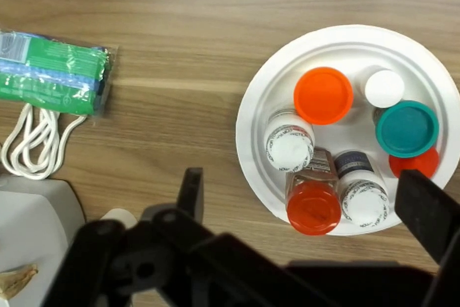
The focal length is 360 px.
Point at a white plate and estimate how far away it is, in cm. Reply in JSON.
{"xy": [348, 48], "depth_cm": 34.3}
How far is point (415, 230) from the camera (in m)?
0.143
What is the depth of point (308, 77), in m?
0.314
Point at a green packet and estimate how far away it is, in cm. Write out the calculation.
Position in the image: (50, 96)
Opposite edges: (38, 107), (43, 81)
Size in pixels = √((43 − 38)² + (107 − 81)²) = 26 px
True size ≈ 2.8 cm
Distance = focal length × true size / size in pixels = 360 × 2.8 / 26 = 38.8 cm
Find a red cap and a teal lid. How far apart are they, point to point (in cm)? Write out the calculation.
Red cap: pixel (313, 207), depth ≈ 29.5 cm
Teal lid: pixel (407, 125), depth ≈ 31.7 cm
Gap across the image ≈ 11.0 cm
Depth gap = 31.7 − 29.5 = 2.2 cm
Distance = √(gap across the image² + depth gap²) = √(11.0² + 2.2²) = 11.2 cm
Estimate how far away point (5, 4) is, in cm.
39.1
